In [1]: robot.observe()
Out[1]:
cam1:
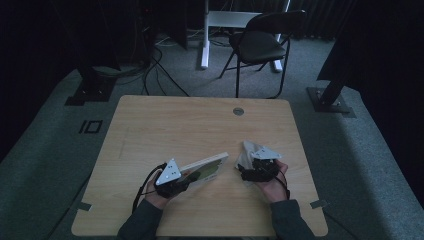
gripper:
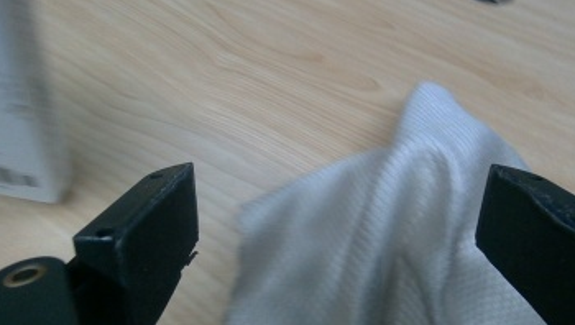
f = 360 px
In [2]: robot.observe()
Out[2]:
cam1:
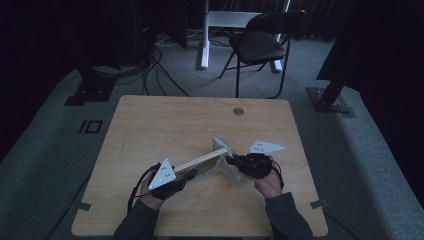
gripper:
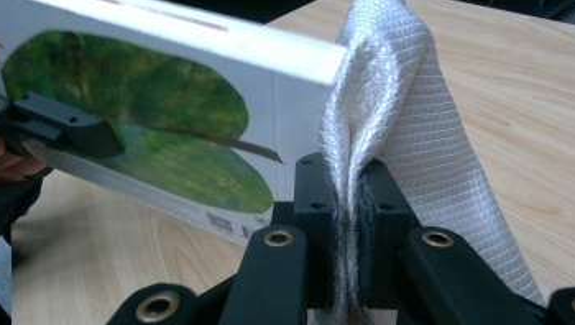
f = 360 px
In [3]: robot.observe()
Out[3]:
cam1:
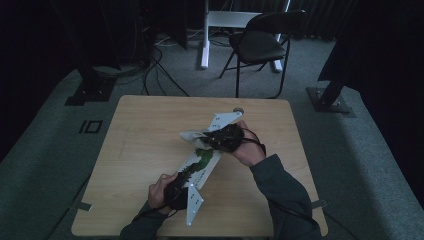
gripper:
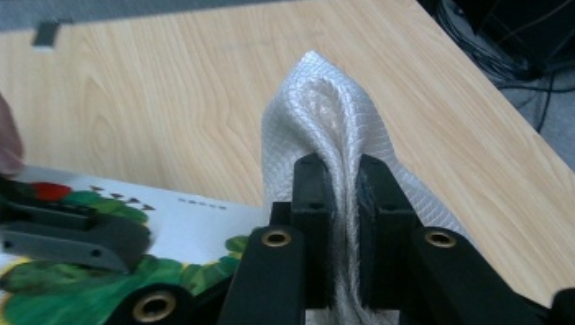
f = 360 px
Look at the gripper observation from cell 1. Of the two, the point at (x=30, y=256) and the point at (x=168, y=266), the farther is the point at (x=30, y=256).
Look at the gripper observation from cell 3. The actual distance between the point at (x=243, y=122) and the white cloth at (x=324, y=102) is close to 26.9 cm.
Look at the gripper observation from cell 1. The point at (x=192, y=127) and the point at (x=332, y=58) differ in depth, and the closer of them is the point at (x=192, y=127).
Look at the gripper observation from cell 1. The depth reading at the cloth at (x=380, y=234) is 12.4 cm.
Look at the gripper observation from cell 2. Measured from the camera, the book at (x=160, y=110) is 13.0 cm away.
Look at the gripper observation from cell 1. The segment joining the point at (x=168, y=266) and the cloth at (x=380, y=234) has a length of 7.3 cm.
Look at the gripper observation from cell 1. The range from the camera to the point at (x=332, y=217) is 15.8 cm.
